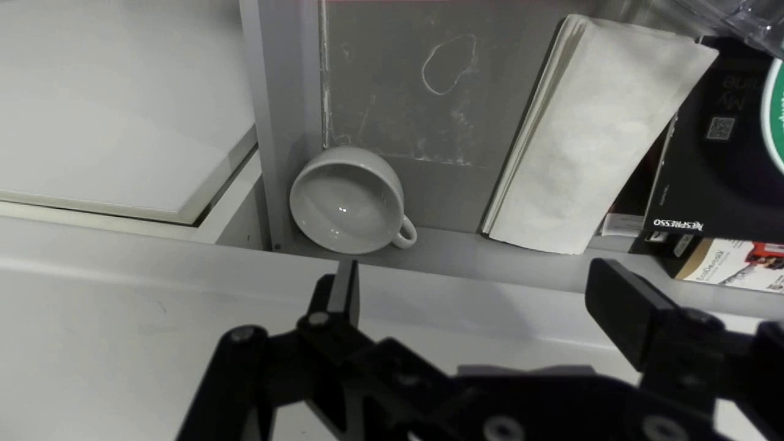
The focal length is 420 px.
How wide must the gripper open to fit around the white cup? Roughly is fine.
10cm
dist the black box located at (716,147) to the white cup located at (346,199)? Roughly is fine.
30cm
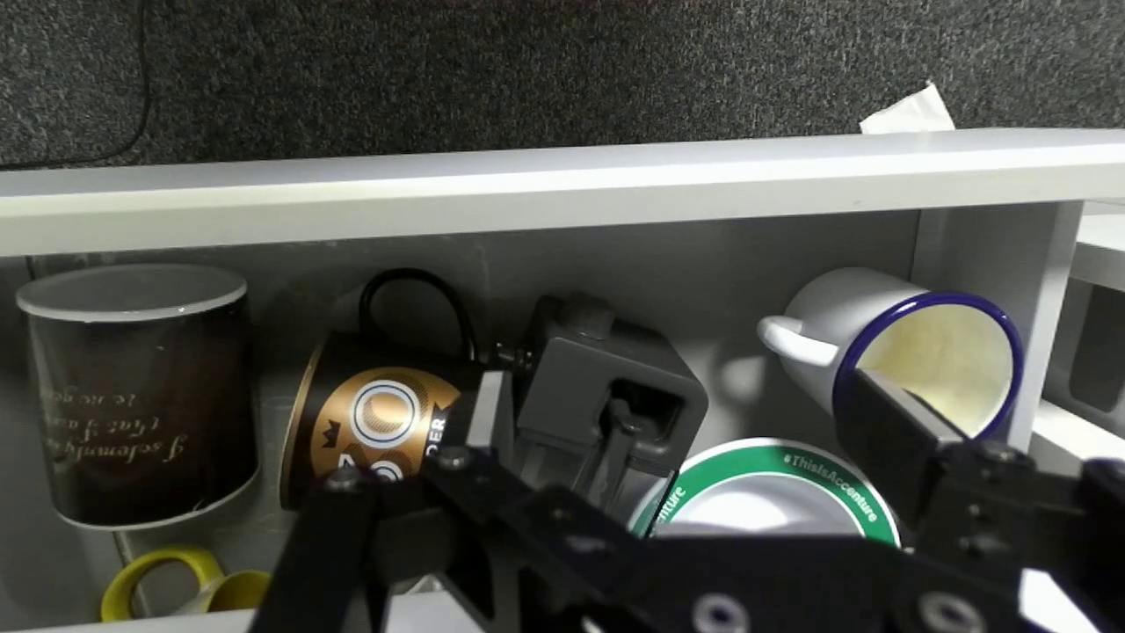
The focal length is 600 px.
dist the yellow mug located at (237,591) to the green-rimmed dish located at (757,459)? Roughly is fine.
30cm
